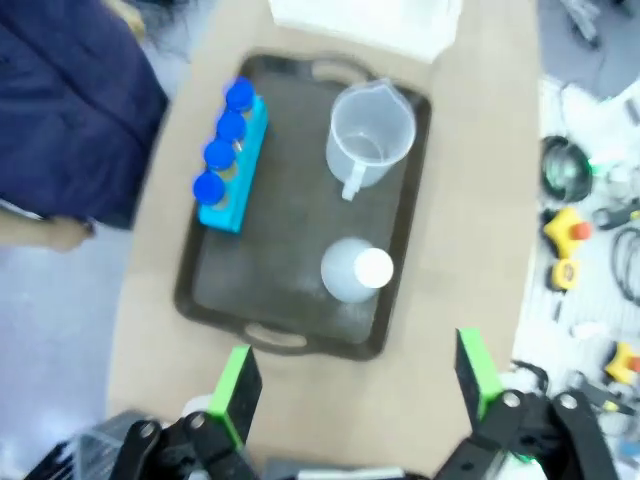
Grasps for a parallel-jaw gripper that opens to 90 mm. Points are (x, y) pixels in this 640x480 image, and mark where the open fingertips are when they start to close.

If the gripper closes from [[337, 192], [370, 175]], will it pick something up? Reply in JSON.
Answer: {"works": false, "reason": "finger_hits_object"}

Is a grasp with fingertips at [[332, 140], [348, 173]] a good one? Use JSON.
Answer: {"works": false, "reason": "too_narrow"}

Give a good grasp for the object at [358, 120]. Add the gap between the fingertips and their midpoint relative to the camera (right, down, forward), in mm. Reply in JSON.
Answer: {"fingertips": [[378, 154], [390, 183]], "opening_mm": 37, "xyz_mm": [73, -90, 417]}

